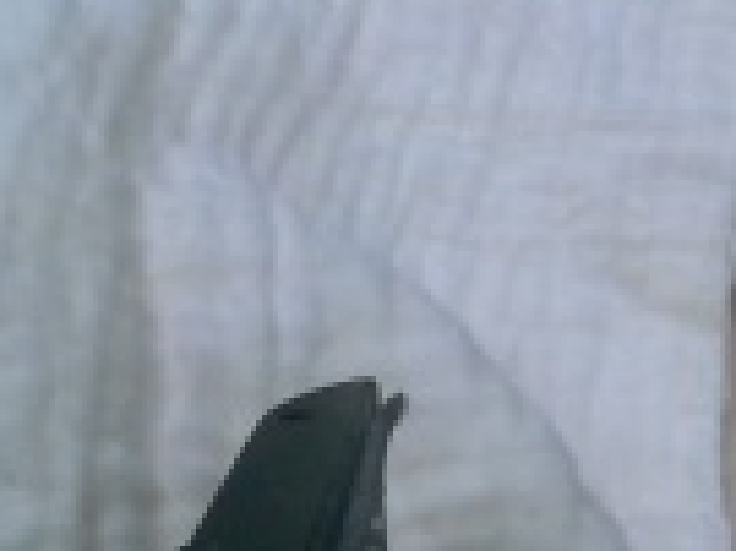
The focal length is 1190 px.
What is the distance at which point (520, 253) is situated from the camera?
0.651 feet

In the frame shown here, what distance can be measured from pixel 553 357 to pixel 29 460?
0.095 meters

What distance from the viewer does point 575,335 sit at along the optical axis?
19.0 cm

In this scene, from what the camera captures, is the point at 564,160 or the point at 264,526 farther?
the point at 564,160

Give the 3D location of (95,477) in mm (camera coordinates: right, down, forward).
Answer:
(-26, 20, 118)

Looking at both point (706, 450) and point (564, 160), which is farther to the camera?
point (564, 160)

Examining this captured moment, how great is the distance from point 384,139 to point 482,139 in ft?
0.057

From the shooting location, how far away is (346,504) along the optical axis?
0.084 metres

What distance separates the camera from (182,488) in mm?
122

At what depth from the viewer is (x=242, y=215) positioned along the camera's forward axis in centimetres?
15.0

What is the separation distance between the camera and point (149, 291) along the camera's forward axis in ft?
0.455

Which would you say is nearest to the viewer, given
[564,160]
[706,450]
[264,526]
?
[264,526]

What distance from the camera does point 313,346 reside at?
13.7cm

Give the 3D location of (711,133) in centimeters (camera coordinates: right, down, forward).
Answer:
(6.2, -2.5, 21.2)

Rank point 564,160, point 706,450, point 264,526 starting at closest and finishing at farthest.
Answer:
point 264,526, point 706,450, point 564,160

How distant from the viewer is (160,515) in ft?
0.393

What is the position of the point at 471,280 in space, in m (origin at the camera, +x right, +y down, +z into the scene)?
(0.017, 0.001, 0.195)

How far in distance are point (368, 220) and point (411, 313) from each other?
60 millimetres

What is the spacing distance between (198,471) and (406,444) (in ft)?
0.072

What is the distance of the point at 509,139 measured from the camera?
0.211 m

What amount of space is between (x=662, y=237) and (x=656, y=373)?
25 millimetres
